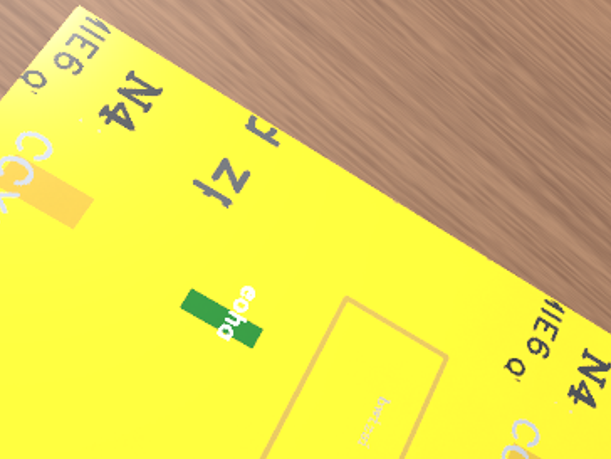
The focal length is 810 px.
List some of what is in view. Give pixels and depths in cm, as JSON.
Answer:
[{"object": "book", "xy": [210, 358], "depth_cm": 20.3}]

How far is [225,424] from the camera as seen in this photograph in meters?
0.199

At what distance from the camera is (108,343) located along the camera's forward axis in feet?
0.649

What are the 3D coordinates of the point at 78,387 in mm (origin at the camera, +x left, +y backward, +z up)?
(52, -194, -36)

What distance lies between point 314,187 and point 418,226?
0.031 metres

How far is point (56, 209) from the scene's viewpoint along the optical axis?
203 millimetres

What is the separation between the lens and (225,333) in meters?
0.205

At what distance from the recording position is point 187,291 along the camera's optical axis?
206 mm

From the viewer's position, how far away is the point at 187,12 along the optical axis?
0.837ft

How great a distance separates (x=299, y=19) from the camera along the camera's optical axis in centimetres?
26.4

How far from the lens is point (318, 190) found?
22.2cm

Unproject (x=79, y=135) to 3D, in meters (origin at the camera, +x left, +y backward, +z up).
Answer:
(0.056, -0.210, 0.024)
